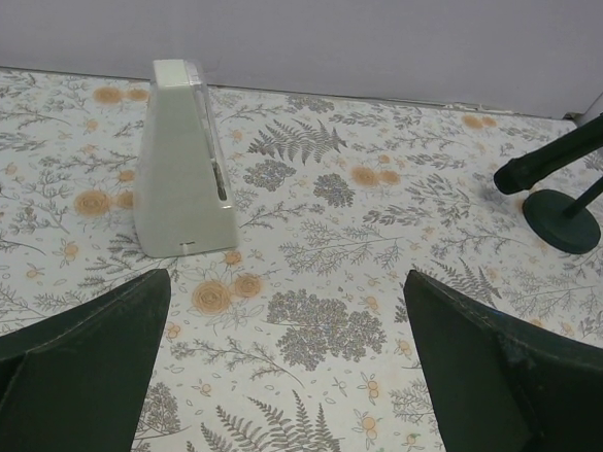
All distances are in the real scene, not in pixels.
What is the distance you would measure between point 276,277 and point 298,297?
33 millimetres

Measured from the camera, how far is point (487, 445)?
9.0 centimetres

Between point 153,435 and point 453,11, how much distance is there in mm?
698

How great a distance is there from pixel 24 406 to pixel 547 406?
3.54 inches

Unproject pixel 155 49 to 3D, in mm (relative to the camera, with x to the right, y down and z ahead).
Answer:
(-222, -267, 608)

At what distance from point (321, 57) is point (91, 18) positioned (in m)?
0.343

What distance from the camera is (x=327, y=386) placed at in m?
0.392

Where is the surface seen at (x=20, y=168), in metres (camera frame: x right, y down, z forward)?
(-0.333, -0.068, 0.466)

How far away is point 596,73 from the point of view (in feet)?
2.559

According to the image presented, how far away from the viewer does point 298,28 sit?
61.9 centimetres

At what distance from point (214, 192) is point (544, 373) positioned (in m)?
0.351

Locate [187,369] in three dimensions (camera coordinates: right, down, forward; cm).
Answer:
(-10.7, 13.4, 37.2)

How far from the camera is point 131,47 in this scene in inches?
23.56

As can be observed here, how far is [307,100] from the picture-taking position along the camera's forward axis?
67.1 centimetres

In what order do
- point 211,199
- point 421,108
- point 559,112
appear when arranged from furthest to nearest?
point 559,112 > point 421,108 > point 211,199

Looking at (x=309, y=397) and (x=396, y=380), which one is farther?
(x=396, y=380)

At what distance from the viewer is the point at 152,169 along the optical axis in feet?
1.163

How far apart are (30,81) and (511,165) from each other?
26.94 inches

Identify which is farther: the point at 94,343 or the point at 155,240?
the point at 155,240

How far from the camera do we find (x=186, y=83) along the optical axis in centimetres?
30.8

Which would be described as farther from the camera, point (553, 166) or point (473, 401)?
point (553, 166)

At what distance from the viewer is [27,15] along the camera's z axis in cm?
54.0

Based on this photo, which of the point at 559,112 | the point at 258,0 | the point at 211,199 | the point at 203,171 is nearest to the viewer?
the point at 203,171
